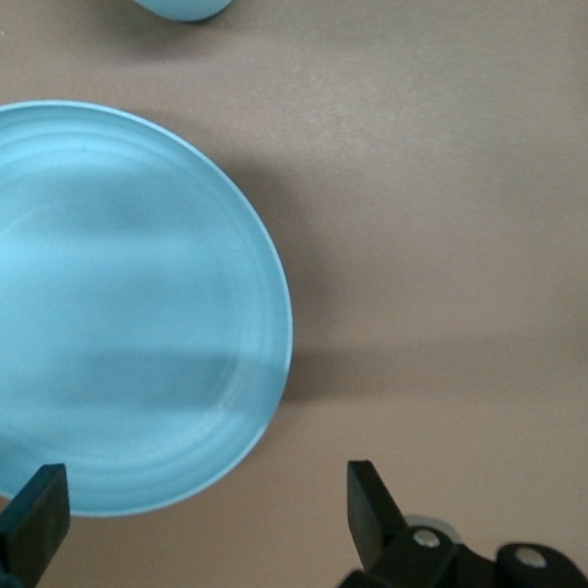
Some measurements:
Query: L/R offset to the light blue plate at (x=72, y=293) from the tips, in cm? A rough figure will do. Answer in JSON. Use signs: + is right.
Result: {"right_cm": -7}
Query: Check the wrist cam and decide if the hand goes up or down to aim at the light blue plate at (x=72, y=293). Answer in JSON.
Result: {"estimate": "up"}
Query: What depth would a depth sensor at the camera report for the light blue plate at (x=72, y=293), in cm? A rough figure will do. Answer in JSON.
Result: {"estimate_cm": 23}
